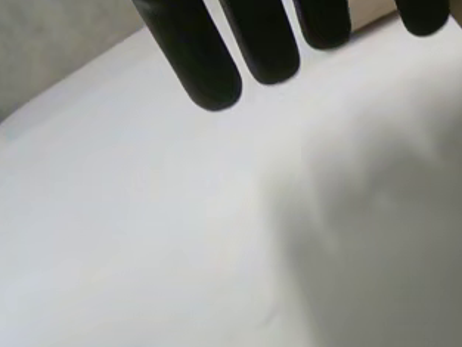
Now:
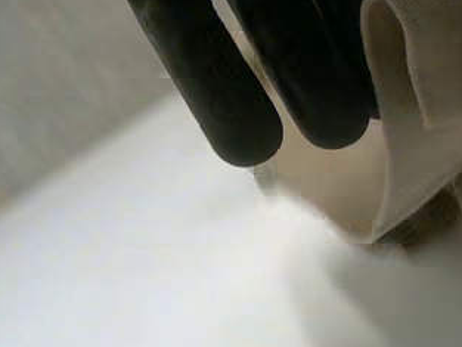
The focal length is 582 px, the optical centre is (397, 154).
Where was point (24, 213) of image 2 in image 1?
[72, 90]
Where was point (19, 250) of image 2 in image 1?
[68, 122]
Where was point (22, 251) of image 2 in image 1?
[70, 123]
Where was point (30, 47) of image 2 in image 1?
out of view
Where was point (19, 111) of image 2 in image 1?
out of view
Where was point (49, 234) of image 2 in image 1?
[97, 106]
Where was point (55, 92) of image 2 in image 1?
out of view
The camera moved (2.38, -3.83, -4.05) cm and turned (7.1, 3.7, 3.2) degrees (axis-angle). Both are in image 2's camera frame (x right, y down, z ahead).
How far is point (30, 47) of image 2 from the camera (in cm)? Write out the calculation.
Same point in image 1: out of view, so can't triangulate
Estimated depth ≈ 63.9 cm
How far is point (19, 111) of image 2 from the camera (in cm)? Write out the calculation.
Same point in image 1: out of view, so can't triangulate
Estimated depth ≈ 65.5 cm
